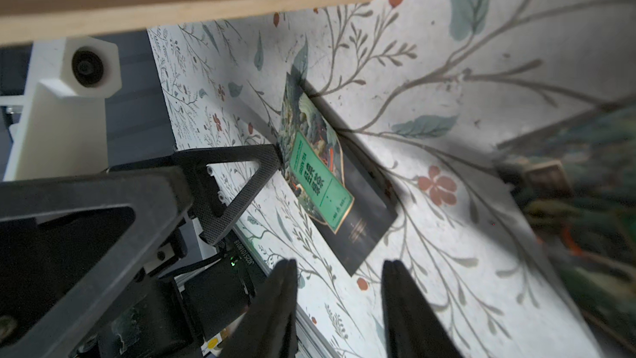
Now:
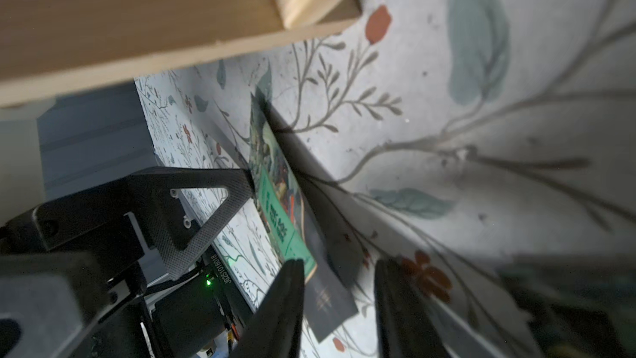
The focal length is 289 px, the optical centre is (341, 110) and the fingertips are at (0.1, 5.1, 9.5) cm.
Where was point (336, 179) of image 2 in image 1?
[363, 125]
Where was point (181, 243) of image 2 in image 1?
[218, 211]
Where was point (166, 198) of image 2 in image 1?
[204, 174]
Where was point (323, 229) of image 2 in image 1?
[361, 167]
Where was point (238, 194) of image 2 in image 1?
[268, 165]
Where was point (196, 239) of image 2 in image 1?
[231, 207]
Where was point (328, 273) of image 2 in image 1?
[365, 203]
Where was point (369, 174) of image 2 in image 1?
[391, 113]
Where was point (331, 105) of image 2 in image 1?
[360, 63]
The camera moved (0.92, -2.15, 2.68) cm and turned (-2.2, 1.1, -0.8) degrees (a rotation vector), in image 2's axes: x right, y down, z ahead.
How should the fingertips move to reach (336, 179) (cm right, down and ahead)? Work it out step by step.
Match in image 1: (363, 125)
Lens distortion: small
With the camera's turn undone = (363, 125) rotated by (2.2, -1.1, 0.8) degrees = (357, 114)
Parallax in y = 114 - 179 = -65 px
Pixels from centre = 114 - 110 = 4 px
Depth = (focal length · move down - pixels from centre · move ahead) / parallax = (289 · (-2.15) - 4 · 2.68) / (-65) = (-621.35 - 10.72) / (-65) = -632.07 / (-65) = 9.7 cm
Right of the camera = (x - centre x) · depth / focal length = (336 - 341) · 9.7 / 289 = -0.2 cm
Down from the camera = (y - centre y) · depth / focal length = (179 - 110) · 9.7 / 289 = 2.3 cm
Offset = (right, down, depth) - fingertips = (-0.2, 2.3, 9.7) - (0.1, 5.1, 9.5) = (-0.3, -2.8, 0.2) cm
Between the fingers? no
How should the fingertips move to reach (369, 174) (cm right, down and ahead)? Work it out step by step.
Match in image 1: (391, 113)
Lens distortion: small
With the camera's turn undone = (391, 113) rotated by (2.2, -1.1, 0.8) degrees = (385, 103)
Parallax in y = 103 - 174 = -71 px
Pixels from centre = 103 - 110 = -7 px
Depth = (focal length · move down - pixels from centre · move ahead) / parallax = (289 · (-2.15) - (-7) · 2.68) / (-71) = (-621.35 - (-18.76)) / (-71) = -602.59 / (-71) = 8.5 cm
Right of the camera = (x - centre x) · depth / focal length = (369 - 341) · 8.5 / 289 = 0.8 cm
Down from the camera = (y - centre y) · depth / focal length = (174 - 110) · 8.5 / 289 = 1.9 cm
Offset = (right, down, depth) - fingertips = (0.8, 1.9, 8.5) - (0.1, 5.1, 9.5) = (0.7, -3.2, -1.0) cm
Between the fingers? no
